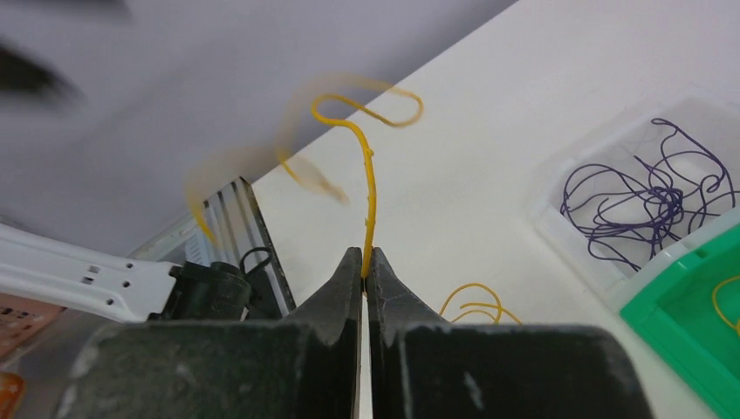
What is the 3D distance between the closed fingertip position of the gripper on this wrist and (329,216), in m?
0.385

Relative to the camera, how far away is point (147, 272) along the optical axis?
344mm

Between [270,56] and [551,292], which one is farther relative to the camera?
[270,56]

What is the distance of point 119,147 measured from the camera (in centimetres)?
55.3

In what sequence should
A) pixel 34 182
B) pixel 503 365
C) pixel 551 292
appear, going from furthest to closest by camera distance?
pixel 34 182 > pixel 551 292 > pixel 503 365

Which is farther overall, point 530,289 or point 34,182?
point 34,182

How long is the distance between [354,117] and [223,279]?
0.366 m

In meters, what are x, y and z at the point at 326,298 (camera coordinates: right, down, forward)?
(-0.010, 0.022, 0.092)

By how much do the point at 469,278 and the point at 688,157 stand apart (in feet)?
0.803

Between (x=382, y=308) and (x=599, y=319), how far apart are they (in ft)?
1.084

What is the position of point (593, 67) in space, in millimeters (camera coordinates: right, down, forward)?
(298, -189, 494)

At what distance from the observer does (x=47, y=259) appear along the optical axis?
12.79 inches

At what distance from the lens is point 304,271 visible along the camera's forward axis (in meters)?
0.495

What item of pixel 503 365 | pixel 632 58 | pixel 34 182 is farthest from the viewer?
pixel 34 182

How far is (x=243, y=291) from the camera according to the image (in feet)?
1.240

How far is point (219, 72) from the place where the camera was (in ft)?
1.804

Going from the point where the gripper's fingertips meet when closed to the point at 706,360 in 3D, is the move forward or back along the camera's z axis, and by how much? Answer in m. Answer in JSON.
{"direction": "forward", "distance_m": 0.108}

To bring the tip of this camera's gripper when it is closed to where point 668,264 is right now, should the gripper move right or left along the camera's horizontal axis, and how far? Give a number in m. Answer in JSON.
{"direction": "right", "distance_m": 0.220}

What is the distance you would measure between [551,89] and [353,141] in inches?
11.37

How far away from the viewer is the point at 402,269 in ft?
1.445

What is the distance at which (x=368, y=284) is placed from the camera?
10.4 cm

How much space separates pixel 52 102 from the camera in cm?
48.3

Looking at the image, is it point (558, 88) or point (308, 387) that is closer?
point (308, 387)

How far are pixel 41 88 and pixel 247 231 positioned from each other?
311mm

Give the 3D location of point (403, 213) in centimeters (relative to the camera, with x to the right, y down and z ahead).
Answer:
(4.5, 0.3, 48.4)

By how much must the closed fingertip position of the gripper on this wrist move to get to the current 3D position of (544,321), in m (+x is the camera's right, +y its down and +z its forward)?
(0.167, 0.087, 0.201)

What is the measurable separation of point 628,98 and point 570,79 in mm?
76
